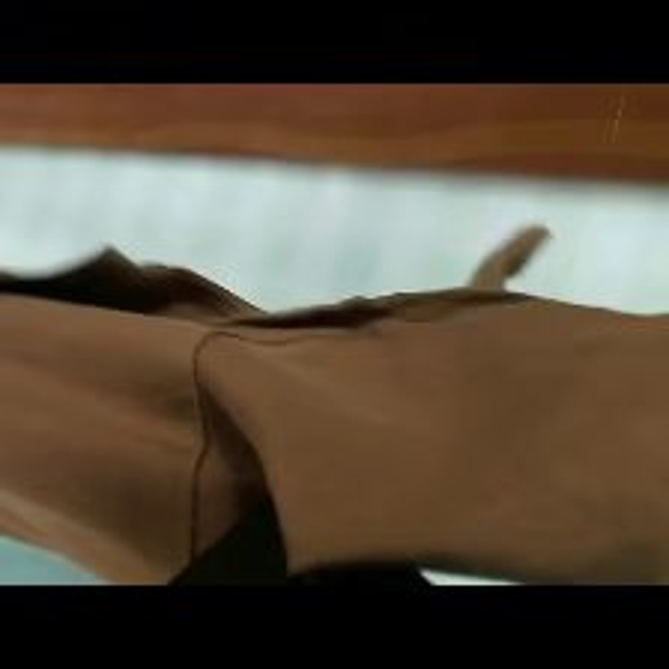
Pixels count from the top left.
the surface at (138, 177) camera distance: 73.2 cm
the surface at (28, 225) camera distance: 77.3 cm
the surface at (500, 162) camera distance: 58.1 cm
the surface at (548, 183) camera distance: 56.2 cm
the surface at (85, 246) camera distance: 73.2 cm
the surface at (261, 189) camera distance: 66.6 cm
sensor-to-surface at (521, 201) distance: 57.0 cm
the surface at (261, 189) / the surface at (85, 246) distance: 20.7 cm
